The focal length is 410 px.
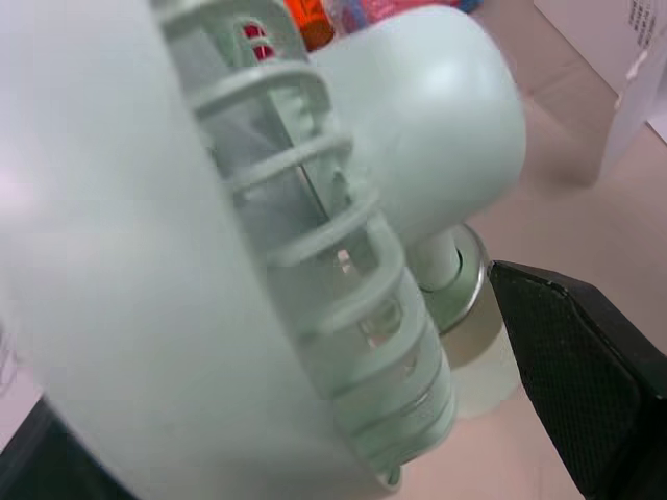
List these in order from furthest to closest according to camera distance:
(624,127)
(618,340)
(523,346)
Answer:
(624,127)
(523,346)
(618,340)

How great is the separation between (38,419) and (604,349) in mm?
86

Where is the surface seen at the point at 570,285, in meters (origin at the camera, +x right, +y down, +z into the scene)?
(0.043, 0.007, 0.074)

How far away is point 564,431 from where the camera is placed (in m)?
0.07

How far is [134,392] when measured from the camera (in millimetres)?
43

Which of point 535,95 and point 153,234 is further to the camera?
point 535,95

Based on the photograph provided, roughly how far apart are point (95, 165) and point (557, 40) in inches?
14.76

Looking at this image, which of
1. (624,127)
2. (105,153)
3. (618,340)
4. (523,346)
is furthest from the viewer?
(624,127)

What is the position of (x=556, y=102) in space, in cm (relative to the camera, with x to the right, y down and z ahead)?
(15.8, -10.5, 29.0)

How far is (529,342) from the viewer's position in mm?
82

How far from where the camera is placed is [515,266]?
93 mm

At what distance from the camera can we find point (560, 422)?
0.236 ft

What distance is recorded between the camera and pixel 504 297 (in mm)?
94

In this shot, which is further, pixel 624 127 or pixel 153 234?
pixel 624 127

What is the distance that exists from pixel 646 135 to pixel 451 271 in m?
0.21

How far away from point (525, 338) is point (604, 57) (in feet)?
0.99

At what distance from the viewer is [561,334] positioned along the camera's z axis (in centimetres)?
7.1

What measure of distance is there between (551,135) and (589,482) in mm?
265

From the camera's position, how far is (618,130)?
0.22 m

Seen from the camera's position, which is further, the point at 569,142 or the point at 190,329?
the point at 569,142

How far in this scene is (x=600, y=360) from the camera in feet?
0.20

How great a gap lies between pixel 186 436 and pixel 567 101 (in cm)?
32.7

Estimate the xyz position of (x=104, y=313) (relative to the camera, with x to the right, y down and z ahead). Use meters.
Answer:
(-0.023, 0.006, 0.041)
